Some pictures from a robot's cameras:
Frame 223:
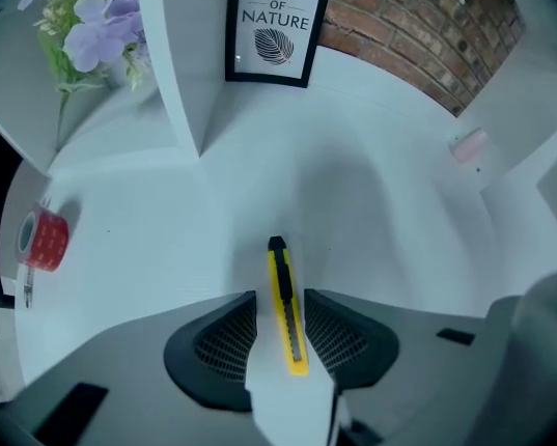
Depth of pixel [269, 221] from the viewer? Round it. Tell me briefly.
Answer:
Roughly 13 cm.
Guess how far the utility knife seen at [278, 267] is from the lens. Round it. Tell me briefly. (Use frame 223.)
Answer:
Roughly 11 cm.
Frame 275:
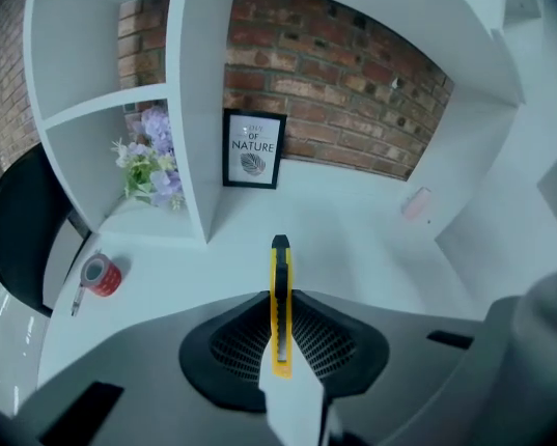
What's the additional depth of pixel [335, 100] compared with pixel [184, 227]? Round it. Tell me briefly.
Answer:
Around 7 cm, I think.
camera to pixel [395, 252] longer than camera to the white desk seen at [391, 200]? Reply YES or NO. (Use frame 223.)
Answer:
NO.
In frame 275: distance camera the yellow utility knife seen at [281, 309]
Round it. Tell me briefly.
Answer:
It's 11 cm away.
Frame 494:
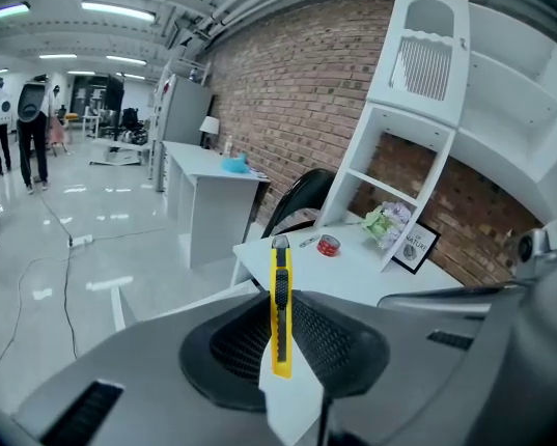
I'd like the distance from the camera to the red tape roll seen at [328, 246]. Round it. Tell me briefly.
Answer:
44 cm, roughly.
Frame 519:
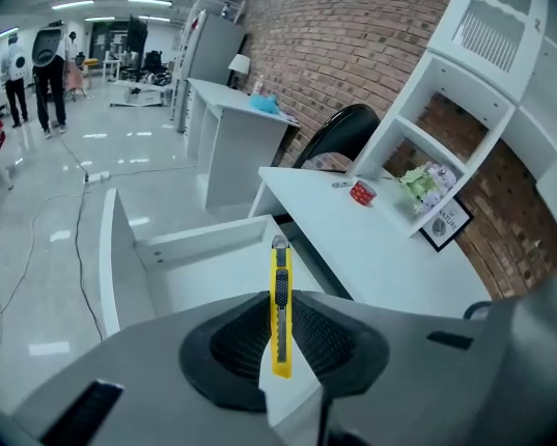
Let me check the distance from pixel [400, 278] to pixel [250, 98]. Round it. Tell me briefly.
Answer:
~114 cm
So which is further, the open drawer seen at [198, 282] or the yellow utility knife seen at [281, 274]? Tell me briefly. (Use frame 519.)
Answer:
Looks like the open drawer.
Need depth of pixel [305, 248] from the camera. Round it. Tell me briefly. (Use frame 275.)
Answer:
32 cm, roughly.
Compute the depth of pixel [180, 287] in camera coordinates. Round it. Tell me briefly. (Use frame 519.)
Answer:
I'd estimate 28 cm.
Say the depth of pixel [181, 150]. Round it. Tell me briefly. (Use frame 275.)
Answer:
Approximately 15 cm.
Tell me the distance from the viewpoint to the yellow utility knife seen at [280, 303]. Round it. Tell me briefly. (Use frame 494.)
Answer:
Around 11 cm.
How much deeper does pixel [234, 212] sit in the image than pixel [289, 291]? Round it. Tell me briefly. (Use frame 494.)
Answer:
Just about 99 cm.
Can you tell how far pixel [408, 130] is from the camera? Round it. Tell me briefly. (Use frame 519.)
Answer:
Estimated at 36 cm.
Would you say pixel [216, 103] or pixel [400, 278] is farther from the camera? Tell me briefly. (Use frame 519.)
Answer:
Pixel [216, 103] sits farther back.
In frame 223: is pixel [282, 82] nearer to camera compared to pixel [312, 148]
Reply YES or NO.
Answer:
NO.
